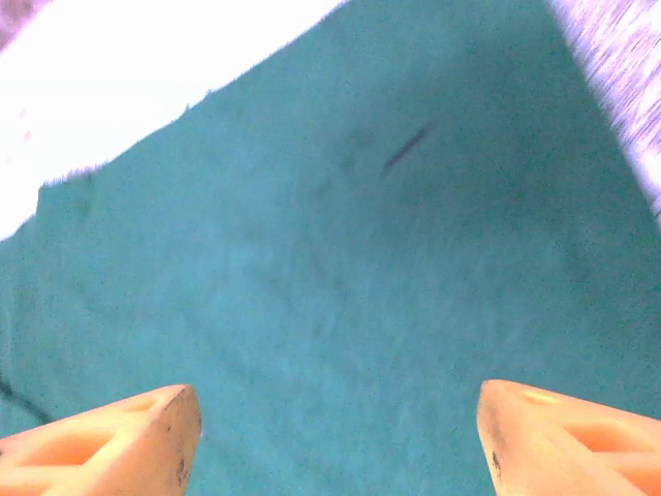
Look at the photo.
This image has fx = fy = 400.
In this image, the depth of pixel column 151, row 65 is roughly 12.6 inches.
Pixel column 475, row 130 and pixel column 131, row 153 are 10.4 inches apart.
In camera coordinates, pixel column 333, row 206 has a depth of 8.5 inches.
Pixel column 364, row 360 is at a depth of 7.7 inches.
Comparing how far pixel column 131, row 153 and pixel column 475, row 130 are from the camera, the nearer is pixel column 475, row 130.
In camera coordinates, pixel column 605, row 65 has a depth of 6.3 inches.
Looking through the camera, pixel column 121, row 135 is about 12.9 inches away.
